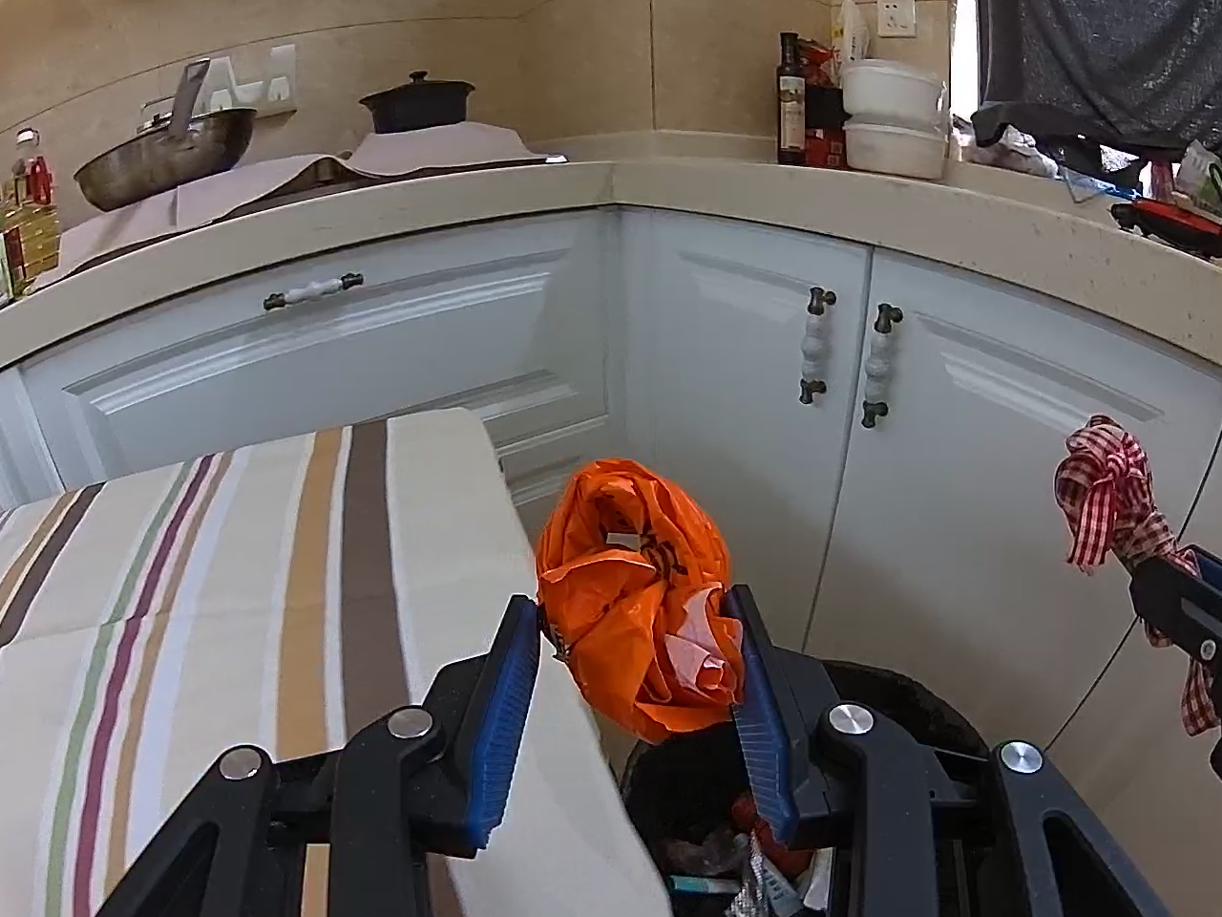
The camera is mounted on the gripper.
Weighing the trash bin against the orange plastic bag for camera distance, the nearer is the orange plastic bag.
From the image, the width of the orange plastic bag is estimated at 37 millimetres.
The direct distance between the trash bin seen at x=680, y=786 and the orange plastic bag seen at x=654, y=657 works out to 376 millimetres.
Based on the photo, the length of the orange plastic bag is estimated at 56 millimetres.
